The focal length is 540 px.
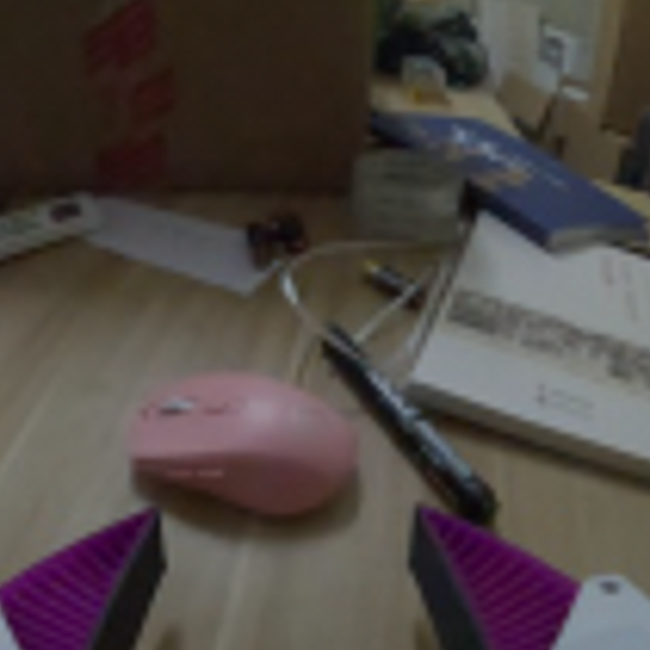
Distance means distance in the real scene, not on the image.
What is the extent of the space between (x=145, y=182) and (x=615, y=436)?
17.59 inches

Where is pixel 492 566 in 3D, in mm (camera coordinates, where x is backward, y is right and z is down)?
(-120, 42, 59)

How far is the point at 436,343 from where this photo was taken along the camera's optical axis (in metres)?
0.314

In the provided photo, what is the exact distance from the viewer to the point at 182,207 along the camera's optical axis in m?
0.473

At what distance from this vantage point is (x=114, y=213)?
461 millimetres

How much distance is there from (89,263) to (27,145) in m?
0.176

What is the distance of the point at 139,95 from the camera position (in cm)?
43.1

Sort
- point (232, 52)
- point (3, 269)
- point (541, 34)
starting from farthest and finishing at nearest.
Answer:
point (541, 34)
point (232, 52)
point (3, 269)

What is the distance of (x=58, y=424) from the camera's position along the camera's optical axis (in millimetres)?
268

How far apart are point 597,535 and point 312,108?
0.395 metres

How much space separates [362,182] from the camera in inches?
16.95

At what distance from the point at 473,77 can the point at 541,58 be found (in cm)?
238.5

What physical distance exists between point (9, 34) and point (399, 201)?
38.5 centimetres

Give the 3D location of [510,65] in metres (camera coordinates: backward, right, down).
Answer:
(-2.981, 1.201, -1.607)

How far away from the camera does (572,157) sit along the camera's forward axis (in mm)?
2023

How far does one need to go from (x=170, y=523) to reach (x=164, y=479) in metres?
0.025

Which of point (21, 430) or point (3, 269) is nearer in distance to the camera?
point (21, 430)

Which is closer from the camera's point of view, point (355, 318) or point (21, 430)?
point (21, 430)

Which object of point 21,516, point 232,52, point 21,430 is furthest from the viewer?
point 232,52

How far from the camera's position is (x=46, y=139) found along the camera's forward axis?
0.452m

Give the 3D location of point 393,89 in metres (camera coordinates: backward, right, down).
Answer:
(-0.886, 0.126, -0.411)

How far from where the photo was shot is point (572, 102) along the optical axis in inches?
78.54

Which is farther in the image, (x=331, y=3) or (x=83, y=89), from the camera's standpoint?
(x=83, y=89)
